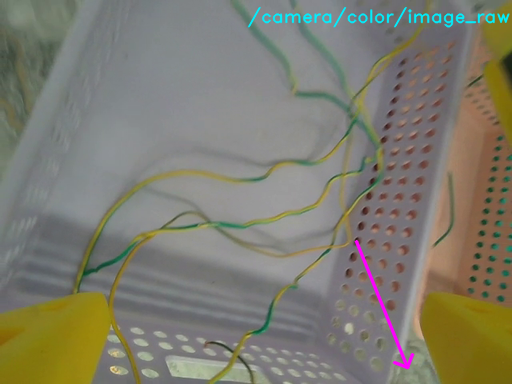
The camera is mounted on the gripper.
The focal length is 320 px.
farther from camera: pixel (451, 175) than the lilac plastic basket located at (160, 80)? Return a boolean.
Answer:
True
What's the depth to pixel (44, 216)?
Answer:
7 inches
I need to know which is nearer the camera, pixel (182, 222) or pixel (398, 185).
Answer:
Pixel (182, 222)
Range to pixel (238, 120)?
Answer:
10 inches
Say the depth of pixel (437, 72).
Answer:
11 inches
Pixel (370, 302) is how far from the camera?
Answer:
10 inches
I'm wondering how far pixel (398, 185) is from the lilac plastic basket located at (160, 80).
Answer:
8 inches
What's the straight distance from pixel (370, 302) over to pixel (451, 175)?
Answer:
9 inches
